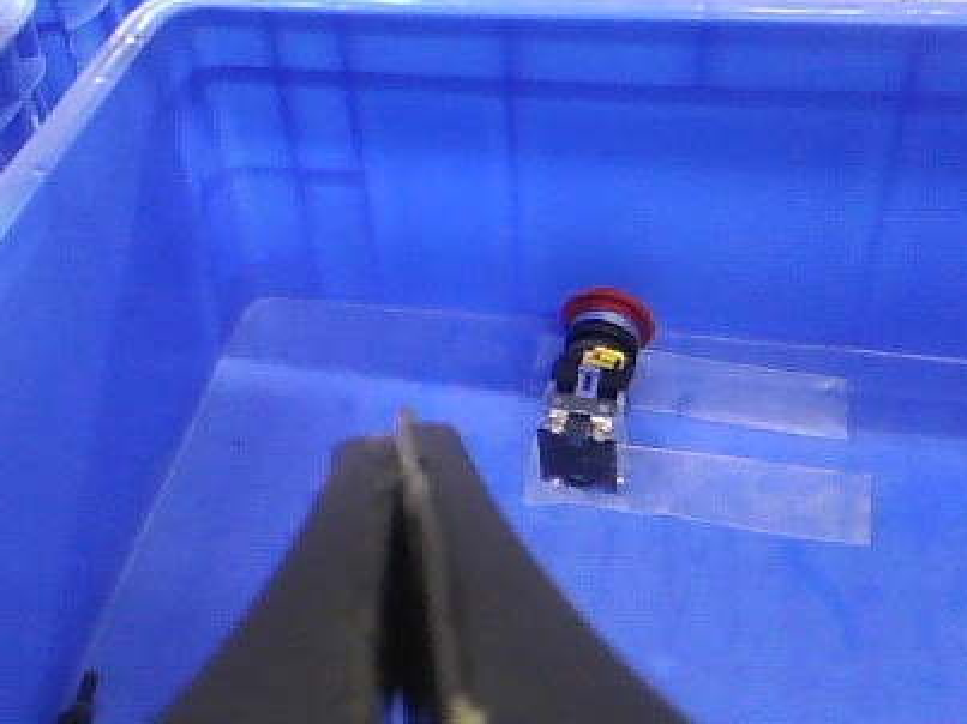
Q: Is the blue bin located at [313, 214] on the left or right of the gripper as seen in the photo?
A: Left.
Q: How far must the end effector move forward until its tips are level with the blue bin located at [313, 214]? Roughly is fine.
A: Roughly 38cm.
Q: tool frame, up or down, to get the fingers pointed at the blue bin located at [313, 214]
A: Down.
